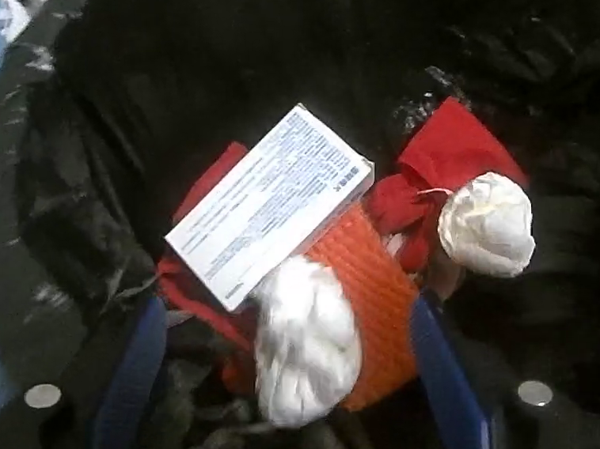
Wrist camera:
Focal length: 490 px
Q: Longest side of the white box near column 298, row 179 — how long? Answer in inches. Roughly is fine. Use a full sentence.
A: Based on the photo, the length of the white box near column 298, row 179 is estimated at 4 in.
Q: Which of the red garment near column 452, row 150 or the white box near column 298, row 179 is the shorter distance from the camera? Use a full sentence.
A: Between the white box near column 298, row 179 and the red garment near column 452, row 150, the nearer to the camera turns out to be the white box.
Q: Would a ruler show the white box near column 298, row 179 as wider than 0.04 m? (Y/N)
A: Y.
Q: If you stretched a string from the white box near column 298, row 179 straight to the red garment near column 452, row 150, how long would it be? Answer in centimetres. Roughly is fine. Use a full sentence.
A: The white box near column 298, row 179 and the red garment near column 452, row 150 are 11 cm apart.
